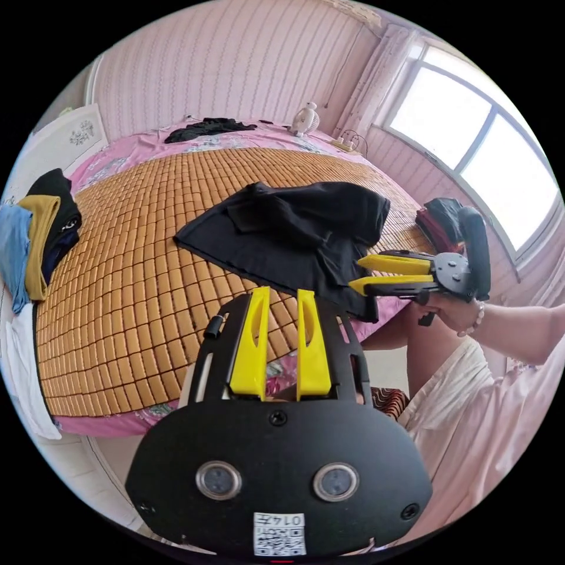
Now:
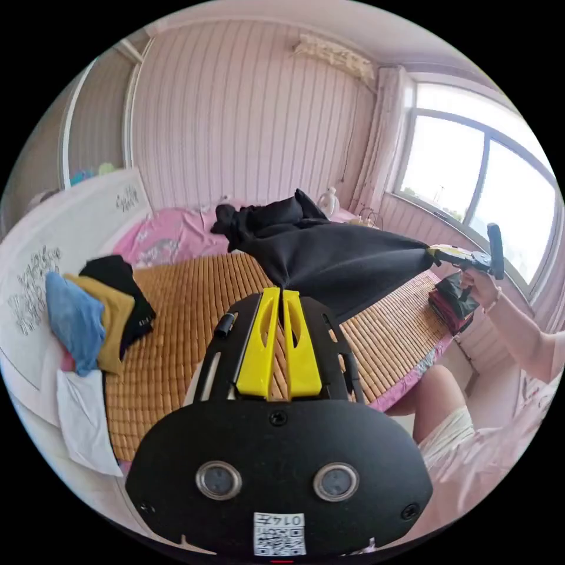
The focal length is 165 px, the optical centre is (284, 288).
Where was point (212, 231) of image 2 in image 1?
[166, 140]
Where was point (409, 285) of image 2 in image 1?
[393, 204]
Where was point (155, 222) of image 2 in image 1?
[109, 150]
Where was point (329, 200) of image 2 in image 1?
[308, 115]
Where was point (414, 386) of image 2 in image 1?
[404, 308]
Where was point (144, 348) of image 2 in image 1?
[68, 260]
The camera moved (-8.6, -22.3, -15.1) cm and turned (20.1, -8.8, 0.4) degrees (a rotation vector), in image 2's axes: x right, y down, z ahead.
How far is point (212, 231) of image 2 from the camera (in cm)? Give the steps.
Same point in image 1: (166, 140)
Lens distortion: too large to triangulate
Depth by eye ≈ 127.1 cm
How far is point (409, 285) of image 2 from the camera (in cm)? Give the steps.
Same point in image 1: (393, 204)
Lens distortion: too large to triangulate
Depth by eye ≈ 103.0 cm
